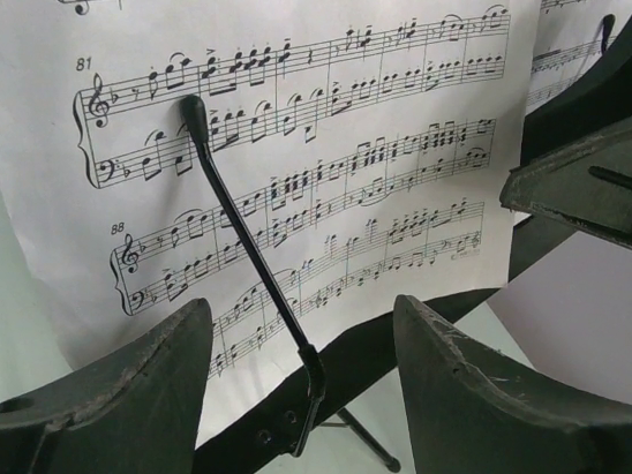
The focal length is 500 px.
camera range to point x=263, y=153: 15.4 centimetres
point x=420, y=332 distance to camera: 11.2 centimetres
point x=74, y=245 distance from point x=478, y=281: 20.2 centimetres
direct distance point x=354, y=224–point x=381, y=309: 5.7 centimetres
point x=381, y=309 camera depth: 24.1 centimetres
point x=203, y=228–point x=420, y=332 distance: 7.3 centimetres
